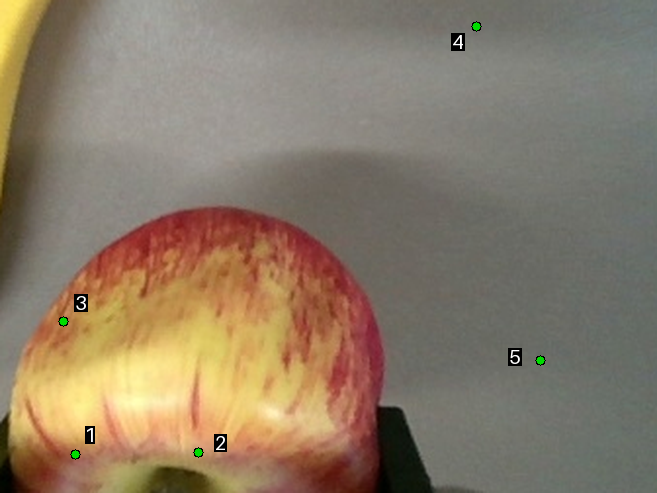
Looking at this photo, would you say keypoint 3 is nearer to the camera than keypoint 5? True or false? True.
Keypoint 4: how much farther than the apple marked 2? Around 87 millimetres deeper.
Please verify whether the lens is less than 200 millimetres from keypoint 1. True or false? True.
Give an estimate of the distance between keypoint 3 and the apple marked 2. Roughly 32 millimetres in a straight line.
